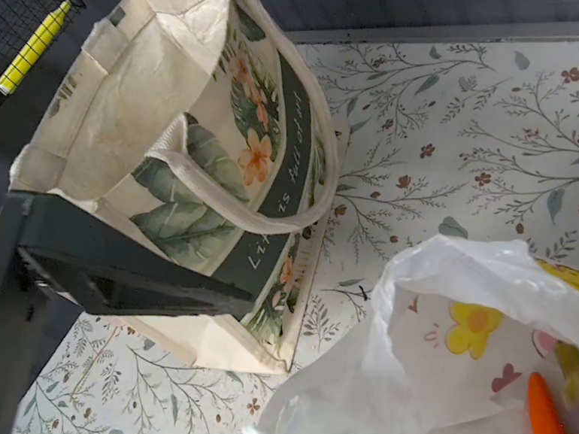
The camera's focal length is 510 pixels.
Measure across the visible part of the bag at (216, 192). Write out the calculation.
Physical size ~ 32.4 cm
Endpoints: (89, 36), (305, 302)
Size in pixels = sqrt((305 - 89)**2 + (302 - 36)**2) = 343 px
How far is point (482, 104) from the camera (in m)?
0.521
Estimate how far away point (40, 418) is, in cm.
65.3
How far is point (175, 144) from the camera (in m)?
0.330
